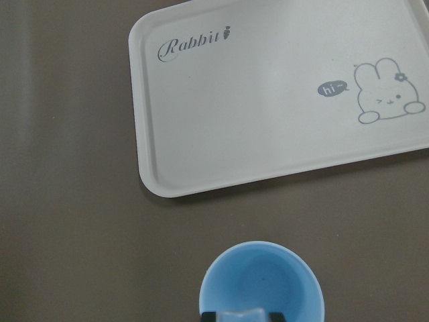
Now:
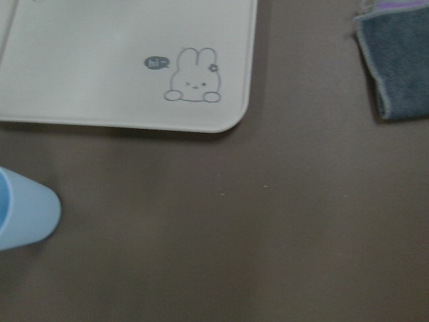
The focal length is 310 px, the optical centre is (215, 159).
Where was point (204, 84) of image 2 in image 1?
[398, 96]
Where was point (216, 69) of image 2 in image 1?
[404, 77]
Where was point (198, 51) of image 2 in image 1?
[374, 65]
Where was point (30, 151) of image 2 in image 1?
[227, 222]
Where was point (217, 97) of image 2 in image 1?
[421, 106]
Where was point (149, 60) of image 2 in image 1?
[322, 87]
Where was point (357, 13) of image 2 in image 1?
out of view
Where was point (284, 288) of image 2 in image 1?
out of view
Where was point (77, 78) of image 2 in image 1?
[248, 128]
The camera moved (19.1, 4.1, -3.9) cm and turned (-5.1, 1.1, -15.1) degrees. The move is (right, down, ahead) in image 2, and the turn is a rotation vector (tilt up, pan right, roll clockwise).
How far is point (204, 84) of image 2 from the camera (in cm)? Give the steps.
Same point in image 1: (398, 96)
Lens distortion: small
Without the rotation = (398, 96) rotated by (5.1, -1.1, 15.1) degrees = (406, 118)
Disparity in x = 406 - 204 = 202 px
Pixels from centre = 406 - 215 = 191 px
Depth = (focal length * move right - pixels from centre * move ahead) / disparity = (310 * 19.1 - 191 * (-3.9)) / 202 = (5921 - (-744.9)) / 202 = 6665.9 / 202 = 33.0 cm
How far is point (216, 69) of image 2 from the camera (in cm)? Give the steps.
Same point in image 1: (404, 77)
Lens distortion: small
Without the rotation = (404, 77) rotated by (5.1, -1.1, 15.1) degrees = (418, 101)
Disparity in x = 418 - 216 = 202 px
Pixels from centre = 418 - 215 = 203 px
Depth = (focal length * move right - pixels from centre * move ahead) / disparity = (310 * 19.1 - 203 * (-3.9)) / 202 = (5921 - (-791.7)) / 202 = 6712.7 / 202 = 33.2 cm
